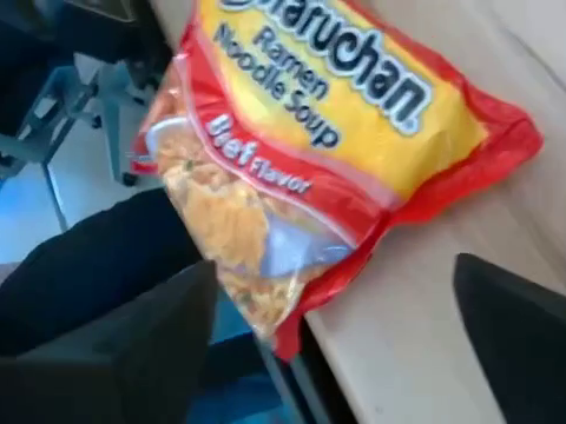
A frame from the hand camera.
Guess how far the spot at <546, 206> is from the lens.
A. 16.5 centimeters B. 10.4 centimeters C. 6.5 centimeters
B.
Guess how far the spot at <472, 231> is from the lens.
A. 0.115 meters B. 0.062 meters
A.
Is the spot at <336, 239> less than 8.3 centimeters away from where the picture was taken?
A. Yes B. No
B.
